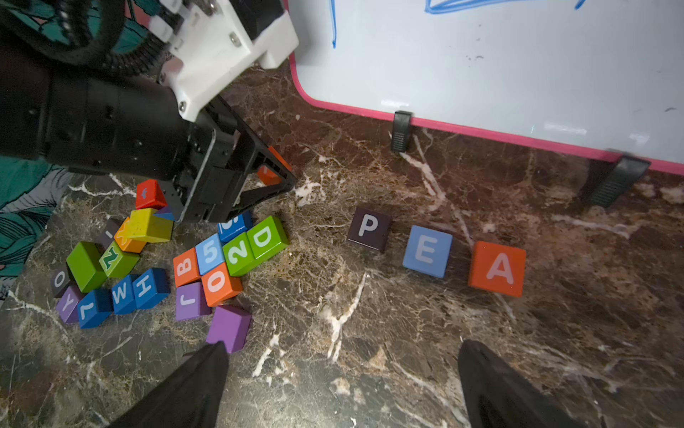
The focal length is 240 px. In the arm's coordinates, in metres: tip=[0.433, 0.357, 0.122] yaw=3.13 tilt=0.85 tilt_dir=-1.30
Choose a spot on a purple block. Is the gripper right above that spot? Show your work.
Purple block: pixel (231, 320)
Going straight down, the gripper lands at: (379, 335)
Error right in the image: about -0.127 m
Error up in the image: about 0.009 m
Image right, in the arm's axes = (cos(yaw), sin(yaw)) = (cos(3.13), sin(3.13)) = (-1.000, 0.012)
Image up, in the arm's axes = (-sin(yaw), cos(yaw)) = (-0.012, -1.000)
Move = error right * image right + error up * image up = -0.127 * (-1.000, 0.012) + 0.009 * (-0.012, -1.000) = (0.127, -0.011) m
Target = tip + move = (0.433, 0.357) + (0.127, -0.011) = (0.560, 0.346) m
Distance to move = sqrt(0.127^2 + (-0.011)^2) = 0.127 m
Lined up (within 0.02 m)? 0.127 >= 0.02, so no
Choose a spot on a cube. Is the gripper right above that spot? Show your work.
Cube: pixel (89, 274)
Going straight down, the gripper lands at: (379, 335)
Error right in the image: about -0.338 m
Error up in the image: about 0.051 m
Image right, in the arm's axes = (cos(yaw), sin(yaw)) = (cos(3.13), sin(3.13)) = (-1.000, 0.012)
Image up, in the arm's axes = (-sin(yaw), cos(yaw)) = (-0.012, -1.000)
Move = error right * image right + error up * image up = -0.338 * (-1.000, 0.012) + 0.051 * (-0.012, -1.000) = (0.337, -0.055) m
Target = tip + move = (0.433, 0.357) + (0.337, -0.055) = (0.770, 0.302) m
Distance to move = sqrt(0.337^2 + (-0.055)^2) = 0.341 m
Lined up (within 0.02 m)? 0.341 >= 0.02, so no
